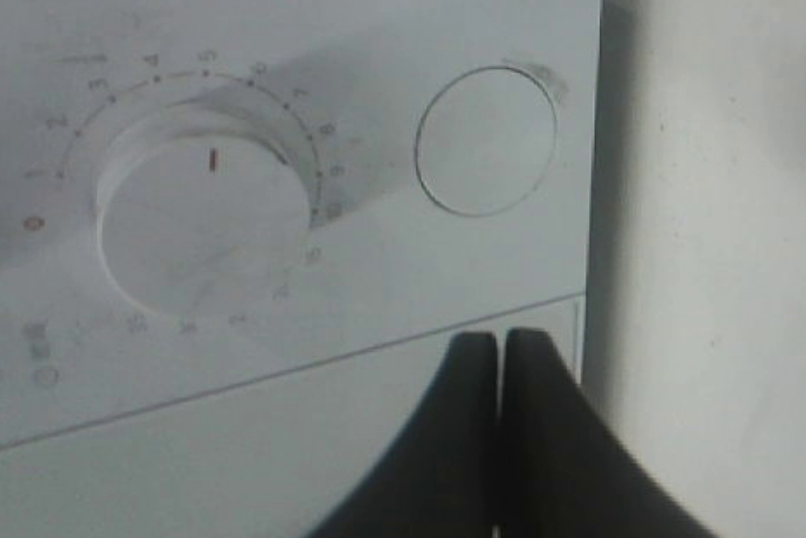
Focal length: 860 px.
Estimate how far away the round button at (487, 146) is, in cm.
20.6
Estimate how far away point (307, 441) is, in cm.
20.3
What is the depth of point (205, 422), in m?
0.189
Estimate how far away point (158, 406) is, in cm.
18.4
